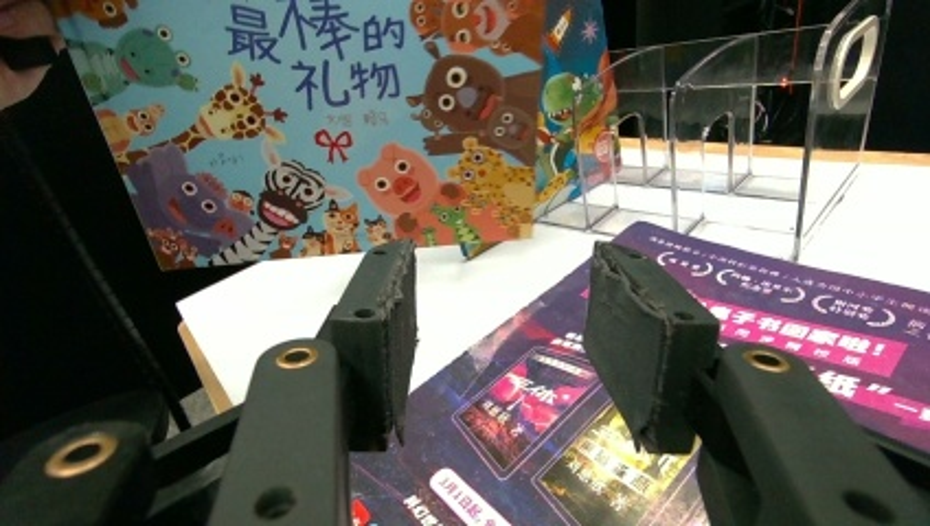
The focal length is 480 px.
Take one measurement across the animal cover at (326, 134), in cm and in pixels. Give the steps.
Real size ≈ 37.1 cm
Edges: (104, 134), (608, 134)
Size in pixels = 608 - 104 = 504 px
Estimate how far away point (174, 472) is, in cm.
6.6
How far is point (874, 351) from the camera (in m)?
0.189
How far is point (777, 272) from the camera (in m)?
0.239
